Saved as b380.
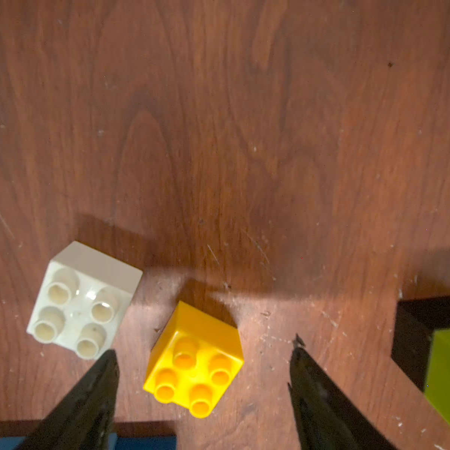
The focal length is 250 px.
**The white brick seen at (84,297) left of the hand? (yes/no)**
Yes.

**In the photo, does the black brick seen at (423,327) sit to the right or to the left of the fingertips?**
Right.

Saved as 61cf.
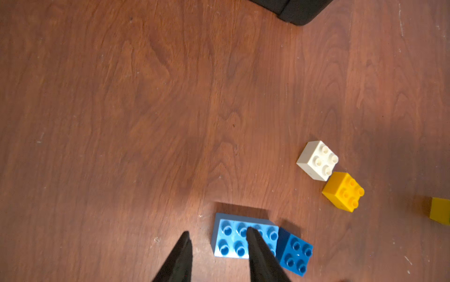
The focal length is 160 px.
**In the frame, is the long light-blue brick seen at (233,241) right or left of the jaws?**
Right.

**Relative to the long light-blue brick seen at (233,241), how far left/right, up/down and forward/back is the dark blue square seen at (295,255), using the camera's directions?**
Right: 6.5 cm; down: 2.3 cm; forward: 1.5 cm.

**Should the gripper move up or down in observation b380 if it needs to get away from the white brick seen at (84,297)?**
Down.

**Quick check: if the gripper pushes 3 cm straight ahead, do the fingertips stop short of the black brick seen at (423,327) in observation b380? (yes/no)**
No.

